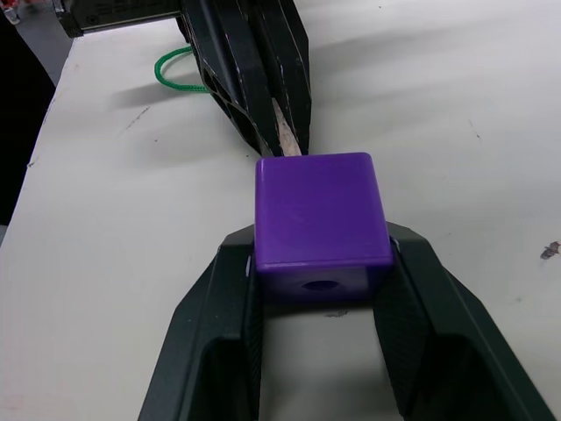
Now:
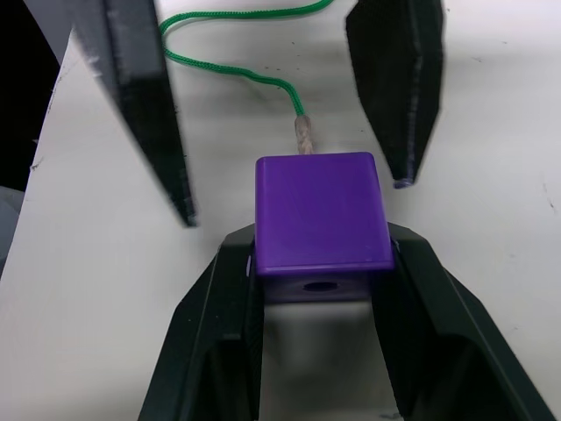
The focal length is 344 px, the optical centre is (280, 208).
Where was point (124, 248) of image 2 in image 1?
[121, 240]
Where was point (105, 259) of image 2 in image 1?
[106, 251]
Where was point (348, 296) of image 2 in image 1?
on the gripper
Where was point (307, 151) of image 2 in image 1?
moved
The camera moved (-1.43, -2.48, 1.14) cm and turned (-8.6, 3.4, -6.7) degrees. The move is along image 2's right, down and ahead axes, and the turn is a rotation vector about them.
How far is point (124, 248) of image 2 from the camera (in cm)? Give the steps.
Same point in image 1: (121, 240)
Lens distortion: small
Without the rotation = (121, 240) rotated by (8.6, -3.4, 6.7) degrees = (96, 168)
Parallax in y = 168 - 248 = -80 px
Pixels from centre = 168 - 208 = -40 px
Depth = (focal length * move down - pixels from centre * move ahead) / parallax = (344 * (-2.48) - (-40) * 1.14) / (-80) = (-853.12 - (-45.6)) / (-80) = -807.52 / (-80) = 10.1 cm
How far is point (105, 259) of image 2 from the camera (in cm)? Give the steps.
Same point in image 1: (106, 251)
Lens distortion: small
Without the rotation = (106, 251) rotated by (8.6, -3.4, 6.7) degrees = (79, 177)
Parallax in y = 177 - 259 = -82 px
Pixels from centre = 177 - 208 = -31 px
Depth = (focal length * move down - pixels from centre * move ahead) / parallax = (344 * (-2.48) - (-31) * 1.14) / (-82) = (-853.12 - (-35.34)) / (-82) = -817.78 / (-82) = 10.0 cm
